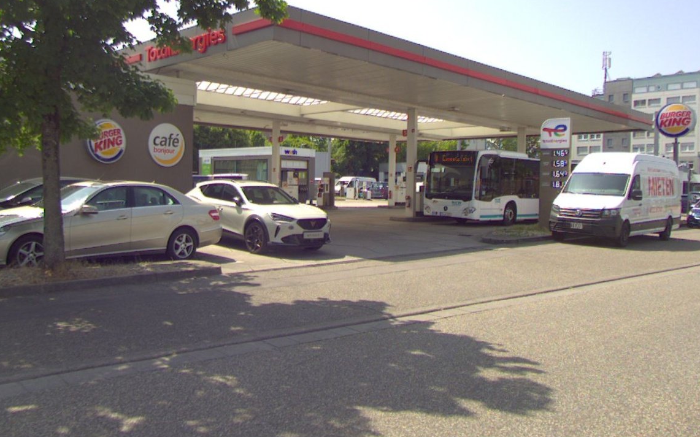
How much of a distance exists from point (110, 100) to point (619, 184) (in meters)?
15.7

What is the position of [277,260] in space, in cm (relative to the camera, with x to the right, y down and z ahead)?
(-143, 79, 1186)

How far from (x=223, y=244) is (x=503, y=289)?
6578mm

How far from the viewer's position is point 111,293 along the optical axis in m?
7.77

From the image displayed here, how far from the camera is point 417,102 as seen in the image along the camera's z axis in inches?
1069

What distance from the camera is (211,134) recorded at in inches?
2942

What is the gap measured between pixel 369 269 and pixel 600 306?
150 inches

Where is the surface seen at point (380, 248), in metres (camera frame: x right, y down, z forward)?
(0.67, 0.68, 14.57)

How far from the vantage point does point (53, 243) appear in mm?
8207

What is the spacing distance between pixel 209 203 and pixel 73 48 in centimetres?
466

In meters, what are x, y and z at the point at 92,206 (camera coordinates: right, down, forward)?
(-5.00, -0.22, 11.31)

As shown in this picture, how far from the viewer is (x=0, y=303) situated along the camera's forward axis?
6757mm

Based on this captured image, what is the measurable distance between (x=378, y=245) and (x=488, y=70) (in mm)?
9989

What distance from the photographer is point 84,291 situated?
7.74 metres

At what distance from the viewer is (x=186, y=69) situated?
754 inches

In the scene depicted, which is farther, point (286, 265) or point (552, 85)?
point (552, 85)

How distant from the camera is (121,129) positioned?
16.8 m

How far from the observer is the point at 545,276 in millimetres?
11586

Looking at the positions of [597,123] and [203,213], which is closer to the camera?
[203,213]

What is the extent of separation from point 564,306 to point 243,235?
22.7 ft

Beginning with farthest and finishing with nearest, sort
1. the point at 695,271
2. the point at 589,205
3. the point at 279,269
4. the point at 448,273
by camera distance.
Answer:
the point at 589,205
the point at 695,271
the point at 448,273
the point at 279,269

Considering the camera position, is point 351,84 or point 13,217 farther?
point 351,84

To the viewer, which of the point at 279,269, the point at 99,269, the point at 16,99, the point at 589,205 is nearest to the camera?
the point at 16,99
